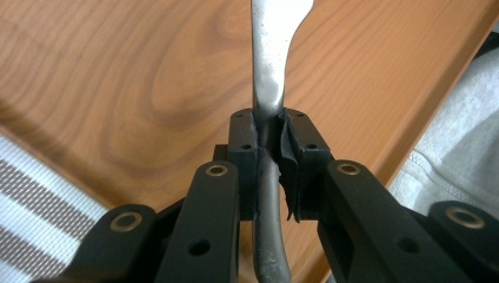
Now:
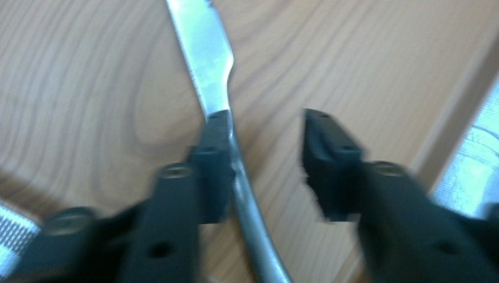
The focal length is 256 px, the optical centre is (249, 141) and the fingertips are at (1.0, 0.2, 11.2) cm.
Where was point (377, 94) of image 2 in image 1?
[352, 108]
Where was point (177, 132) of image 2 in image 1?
[188, 107]
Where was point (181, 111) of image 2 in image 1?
[196, 89]
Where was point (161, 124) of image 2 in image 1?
[176, 96]
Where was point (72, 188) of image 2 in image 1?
[80, 139]
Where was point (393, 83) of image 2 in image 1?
[365, 101]
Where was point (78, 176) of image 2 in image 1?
[88, 129]
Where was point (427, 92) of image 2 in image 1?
[388, 113]
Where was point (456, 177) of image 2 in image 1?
[397, 188]
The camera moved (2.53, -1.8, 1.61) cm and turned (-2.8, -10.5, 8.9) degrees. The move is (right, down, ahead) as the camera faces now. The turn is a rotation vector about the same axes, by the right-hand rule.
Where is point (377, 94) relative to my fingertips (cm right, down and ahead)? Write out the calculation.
Same point in image 1: (352, 108)
Lens distortion: small
With the camera's turn undone = (352, 108) rotated by (2.8, 10.5, -8.9) degrees = (404, 70)
Parallax in x = 404 - 377 = 27 px
Pixels from centre = 404 - 249 = 155 px
Depth = (focal length * move right - pixels from centre * move ahead) / parallax = (256 * 2.53 - 155 * 1.61) / 27 = (647.68 - 249.55) / 27 = 398.13 / 27 = 14.7 cm
Right of the camera = (x - centre x) * depth / focal length = (377 - 249) * 14.7 / 256 = 7.3 cm
Down from the camera = (y - centre y) * depth / focal length = (94 - 141) * 14.7 / 256 = -2.7 cm
Offset = (right, down, depth) - fingertips = (7.3, -2.7, 14.7) - (1.0, 0.2, 11.2) = (6.3, -2.9, 3.5) cm
Would closing now pinch that exact spot? no
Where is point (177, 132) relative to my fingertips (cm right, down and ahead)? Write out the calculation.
Same point in image 1: (188, 107)
Lens distortion: small
With the camera's turn undone = (188, 107) rotated by (2.8, 10.5, -8.9) degrees = (230, 101)
Parallax in x = 230 - 177 = 53 px
Pixels from centre = 230 - 249 = -19 px
Depth = (focal length * move right - pixels from centre * move ahead) / parallax = (256 * 2.53 - (-19) * 1.61) / 53 = (647.68 - (-30.59)) / 53 = 678.27 / 53 = 12.8 cm
Right of the camera = (x - centre x) * depth / focal length = (177 - 249) * 12.8 / 256 = -3.6 cm
Down from the camera = (y - centre y) * depth / focal length = (132 - 141) * 12.8 / 256 = -0.5 cm
Offset = (right, down, depth) - fingertips = (-3.6, -0.5, 12.8) - (1.0, 0.2, 11.2) = (-4.6, -0.7, 1.6) cm
Would closing now pinch that exact spot? no
